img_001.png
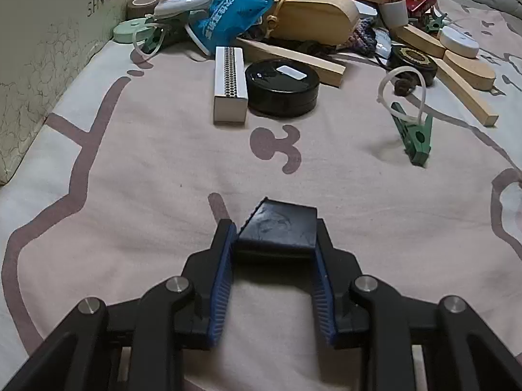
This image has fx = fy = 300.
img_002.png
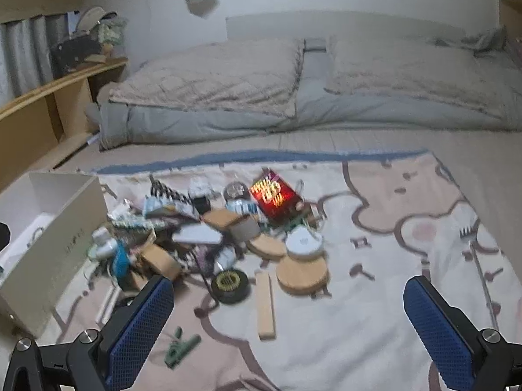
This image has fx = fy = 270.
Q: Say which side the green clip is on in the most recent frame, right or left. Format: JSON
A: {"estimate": "left"}
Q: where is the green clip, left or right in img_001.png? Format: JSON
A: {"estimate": "right"}
